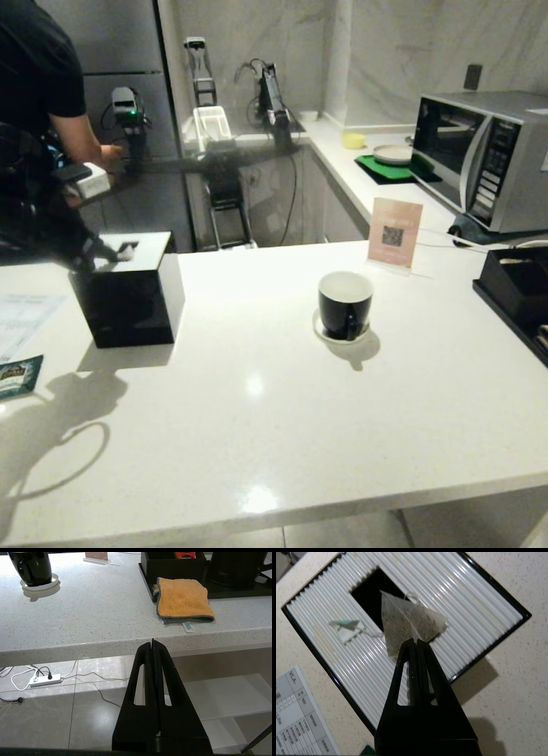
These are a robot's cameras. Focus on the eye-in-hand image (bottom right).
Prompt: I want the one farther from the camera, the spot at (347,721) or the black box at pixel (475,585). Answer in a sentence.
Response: Of the spot at (347,721) and the black box at pixel (475,585), the camera is farther from the spot at (347,721).

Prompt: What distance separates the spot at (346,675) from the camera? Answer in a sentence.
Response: From the viewpoint of this photo, the spot at (346,675) is 0.136 meters away.

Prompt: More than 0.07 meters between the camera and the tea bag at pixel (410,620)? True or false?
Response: true

